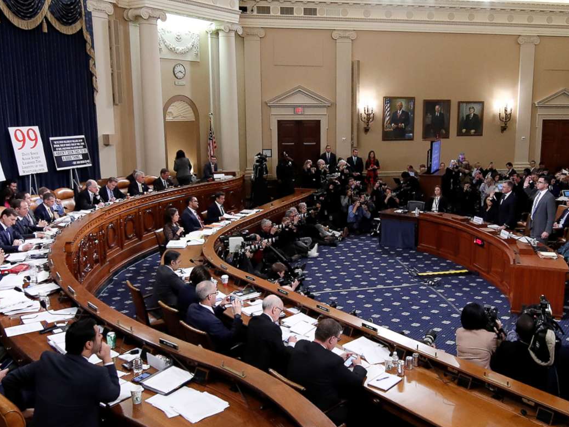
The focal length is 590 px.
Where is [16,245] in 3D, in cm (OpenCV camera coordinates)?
(-336, 41, 776)

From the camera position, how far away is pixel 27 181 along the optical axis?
36.8ft

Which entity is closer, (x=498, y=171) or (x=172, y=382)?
(x=172, y=382)

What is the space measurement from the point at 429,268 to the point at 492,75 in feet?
30.5

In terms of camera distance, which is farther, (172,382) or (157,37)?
(157,37)

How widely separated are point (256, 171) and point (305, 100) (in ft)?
8.84

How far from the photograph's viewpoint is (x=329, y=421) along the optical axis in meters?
2.96

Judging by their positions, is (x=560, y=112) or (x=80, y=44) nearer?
(x=80, y=44)

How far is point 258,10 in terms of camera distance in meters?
15.2

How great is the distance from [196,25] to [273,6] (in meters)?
2.06

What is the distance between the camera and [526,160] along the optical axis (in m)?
16.8

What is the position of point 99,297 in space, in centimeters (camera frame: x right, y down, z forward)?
(-236, 109, 784)

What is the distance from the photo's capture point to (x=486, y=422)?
3.30 m

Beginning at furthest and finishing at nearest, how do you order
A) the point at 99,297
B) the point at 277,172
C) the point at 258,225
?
1. the point at 277,172
2. the point at 258,225
3. the point at 99,297

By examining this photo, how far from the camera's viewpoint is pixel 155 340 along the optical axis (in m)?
4.19

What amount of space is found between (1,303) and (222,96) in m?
10.5

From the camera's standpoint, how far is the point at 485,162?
55.5 feet

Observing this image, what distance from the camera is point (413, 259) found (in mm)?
10102

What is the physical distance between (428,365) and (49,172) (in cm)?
964

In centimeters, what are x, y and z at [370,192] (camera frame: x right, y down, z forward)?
(213, -51, 1400)

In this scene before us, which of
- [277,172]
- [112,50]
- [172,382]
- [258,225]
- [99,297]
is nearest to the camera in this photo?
[172,382]

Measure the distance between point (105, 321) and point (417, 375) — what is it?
7.88 feet

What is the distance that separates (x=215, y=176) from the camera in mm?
14262
